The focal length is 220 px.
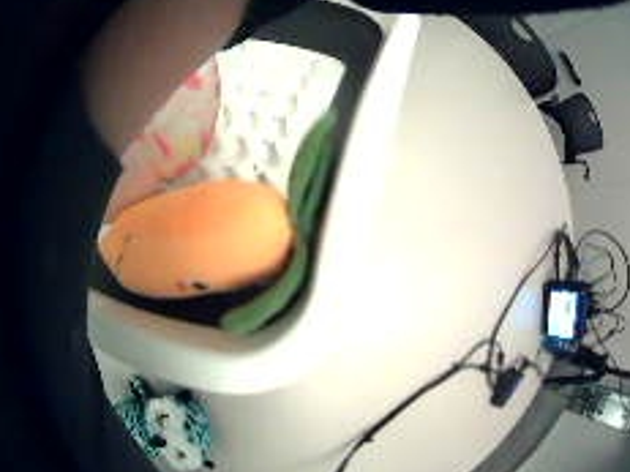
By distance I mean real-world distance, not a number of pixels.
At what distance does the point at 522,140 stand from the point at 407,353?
48.2 centimetres

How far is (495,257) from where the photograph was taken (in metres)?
0.266

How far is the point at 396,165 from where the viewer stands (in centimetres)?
25.1

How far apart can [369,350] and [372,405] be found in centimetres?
8.2

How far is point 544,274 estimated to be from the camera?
0.941ft

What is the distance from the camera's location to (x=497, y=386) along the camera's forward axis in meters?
0.240

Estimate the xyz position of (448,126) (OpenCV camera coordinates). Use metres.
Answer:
(0.191, -0.171, 0.269)

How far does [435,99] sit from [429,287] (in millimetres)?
284

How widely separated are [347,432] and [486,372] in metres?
0.244

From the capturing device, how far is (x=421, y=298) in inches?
9.61

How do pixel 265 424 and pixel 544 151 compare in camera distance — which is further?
pixel 544 151

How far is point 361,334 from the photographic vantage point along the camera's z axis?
8.94 inches

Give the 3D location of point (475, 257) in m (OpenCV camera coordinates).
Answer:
(0.227, 0.030, 0.261)

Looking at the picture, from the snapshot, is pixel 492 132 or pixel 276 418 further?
pixel 492 132

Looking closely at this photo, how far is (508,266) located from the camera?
0.884ft

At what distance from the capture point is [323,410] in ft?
0.693

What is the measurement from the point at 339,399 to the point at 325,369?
48 mm

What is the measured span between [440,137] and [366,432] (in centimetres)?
42.5

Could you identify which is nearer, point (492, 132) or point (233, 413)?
point (233, 413)

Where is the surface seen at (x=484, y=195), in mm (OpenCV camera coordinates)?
(254, -68, 271)

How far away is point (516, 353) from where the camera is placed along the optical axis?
0.265 meters
